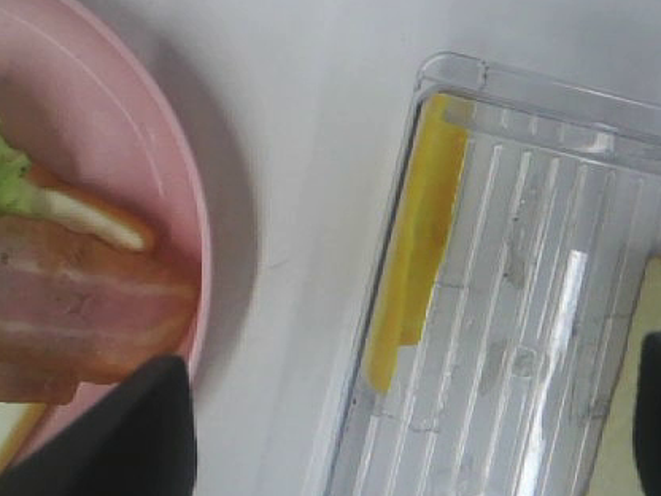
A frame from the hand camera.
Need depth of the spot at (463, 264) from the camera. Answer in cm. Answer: ~29.0cm
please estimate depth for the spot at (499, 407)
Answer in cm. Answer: ~29.5cm
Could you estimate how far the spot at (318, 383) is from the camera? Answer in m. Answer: ~0.294m
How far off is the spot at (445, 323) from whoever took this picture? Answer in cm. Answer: ~29.2cm
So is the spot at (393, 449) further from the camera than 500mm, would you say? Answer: no
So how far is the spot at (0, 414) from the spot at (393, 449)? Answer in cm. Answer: ~13.1cm
